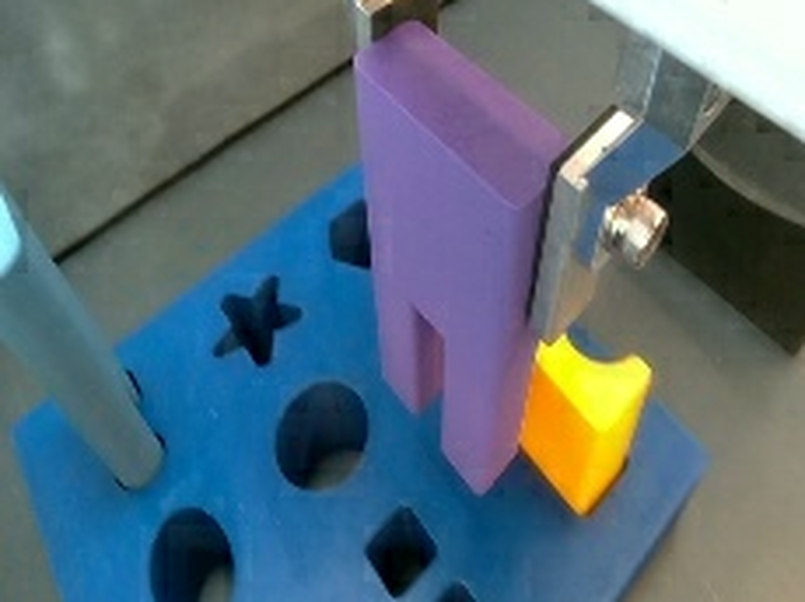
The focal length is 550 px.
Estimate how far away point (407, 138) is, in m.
0.132
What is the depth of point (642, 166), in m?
0.104
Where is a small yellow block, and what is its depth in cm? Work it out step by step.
Location: (582, 418)
Edges: (558, 492), (596, 361)
Size in pixels = √((596 - 558)² + (492 - 361)²) = 136 px
True size ≈ 5.0 cm
Depth = focal length · true size / size in pixels = 550 · 5.0 / 136 = 20.2 cm
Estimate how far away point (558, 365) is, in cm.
19.7
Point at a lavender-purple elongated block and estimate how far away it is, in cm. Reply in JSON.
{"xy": [456, 166], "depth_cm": 12.1}
